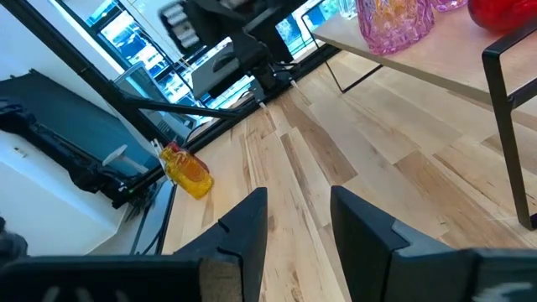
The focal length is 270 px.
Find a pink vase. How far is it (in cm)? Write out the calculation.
Location: (396, 20)
Endpoints: (360, 27), (431, 27)
Apparent size = 431 - 360 = 71 px
True size ≈ 6.8 cm
Distance = focal length * true size / apparent size = 270 * 6.8 / 71 = 25.9 cm
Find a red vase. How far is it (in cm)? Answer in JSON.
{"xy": [498, 15], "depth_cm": 19.6}
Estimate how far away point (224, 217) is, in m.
0.077
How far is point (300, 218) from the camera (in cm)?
39.7
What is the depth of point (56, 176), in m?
2.823
